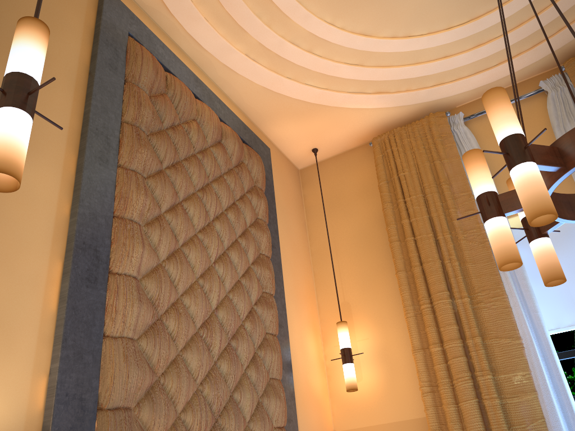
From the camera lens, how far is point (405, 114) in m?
4.50

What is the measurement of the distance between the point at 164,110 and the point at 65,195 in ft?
3.24

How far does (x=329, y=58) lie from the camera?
12.6 feet

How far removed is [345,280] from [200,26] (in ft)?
7.68

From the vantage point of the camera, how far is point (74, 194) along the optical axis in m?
2.24

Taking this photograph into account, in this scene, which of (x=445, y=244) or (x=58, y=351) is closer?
(x=58, y=351)

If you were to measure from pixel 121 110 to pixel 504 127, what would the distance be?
1.92 m

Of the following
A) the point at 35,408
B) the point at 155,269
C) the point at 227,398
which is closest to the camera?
the point at 35,408

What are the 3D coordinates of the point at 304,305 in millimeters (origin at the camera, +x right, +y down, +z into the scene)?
(143, 659, 4149)

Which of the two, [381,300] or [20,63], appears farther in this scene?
[381,300]

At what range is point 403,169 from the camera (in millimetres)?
4258

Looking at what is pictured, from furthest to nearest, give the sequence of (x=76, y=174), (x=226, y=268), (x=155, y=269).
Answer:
(x=226, y=268), (x=155, y=269), (x=76, y=174)

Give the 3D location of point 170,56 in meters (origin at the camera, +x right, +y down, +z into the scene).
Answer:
(-0.79, -1.14, 3.34)

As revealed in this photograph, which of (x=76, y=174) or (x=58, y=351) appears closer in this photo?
(x=58, y=351)

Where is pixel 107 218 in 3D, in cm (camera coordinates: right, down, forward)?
(-84, -4, 233)

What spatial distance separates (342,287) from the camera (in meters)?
4.33

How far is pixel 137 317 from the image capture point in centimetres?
223

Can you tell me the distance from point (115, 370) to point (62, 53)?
158 cm

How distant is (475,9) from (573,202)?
2.08 meters

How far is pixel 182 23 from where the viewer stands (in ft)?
11.2

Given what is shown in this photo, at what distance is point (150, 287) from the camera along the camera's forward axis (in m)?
2.40

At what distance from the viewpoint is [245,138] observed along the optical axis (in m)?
4.01

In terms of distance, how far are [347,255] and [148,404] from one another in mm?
2603
